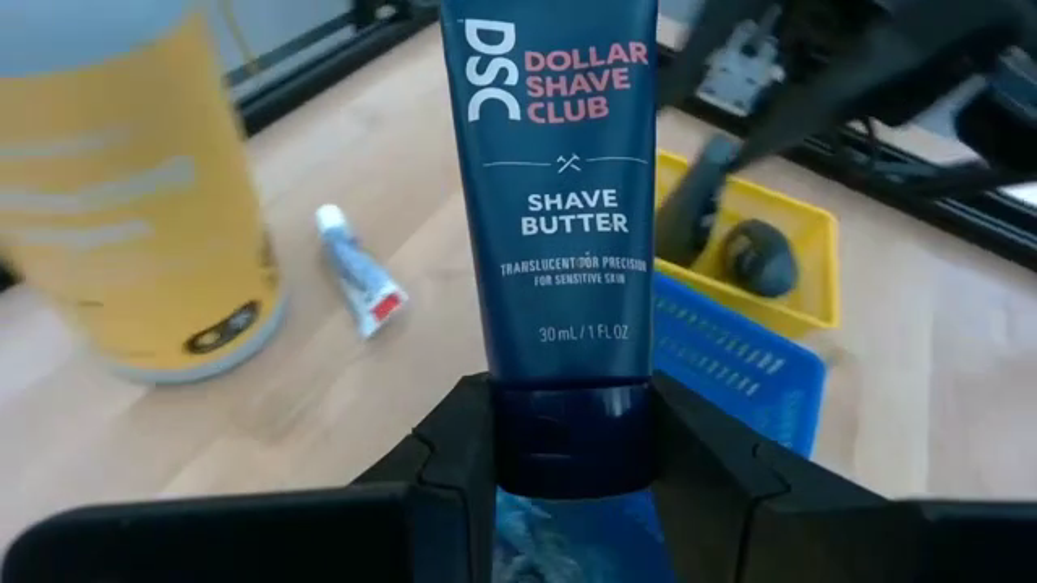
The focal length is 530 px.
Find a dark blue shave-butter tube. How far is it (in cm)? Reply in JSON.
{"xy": [548, 57], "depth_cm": 8.7}
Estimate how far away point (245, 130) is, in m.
0.404
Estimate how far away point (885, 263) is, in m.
0.447
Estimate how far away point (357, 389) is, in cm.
30.3
